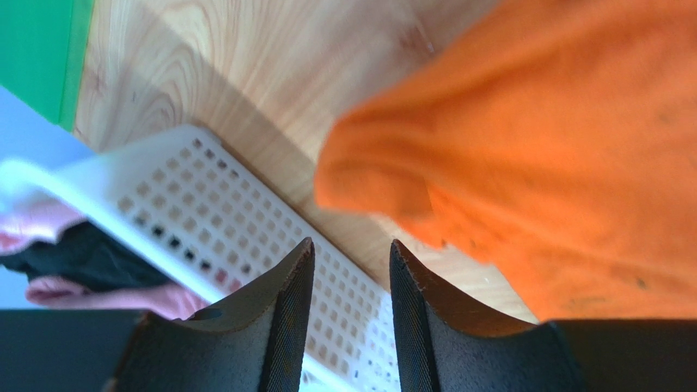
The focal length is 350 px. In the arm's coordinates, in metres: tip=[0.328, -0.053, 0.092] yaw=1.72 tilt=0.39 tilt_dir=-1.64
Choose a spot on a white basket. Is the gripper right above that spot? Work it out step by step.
White basket: pixel (212, 220)
Spot straight below the gripper: (393, 165)
Error right in the picture ≈ -0.099 m
Error up in the picture ≈ -0.045 m
Picture right, in the arm's axes = (cos(yaw), sin(yaw)) = (cos(1.72), sin(1.72)) = (-0.149, 0.989)
Picture up, in the arm's axes = (-sin(yaw), cos(yaw)) = (-0.989, -0.149)
Move = error right × picture right + error up × picture up = -0.099 × (-0.149, 0.989) + (-0.045) × (-0.989, -0.149) = (0.059, -0.091) m
New position = tip + move = (0.328, -0.053) + (0.059, -0.091) = (0.387, -0.144) m
Length of the move = √(0.059² + (-0.091)²) = 0.108 m
Lined up (within 0.02 m)? 0.108 ≥ 0.02, so no
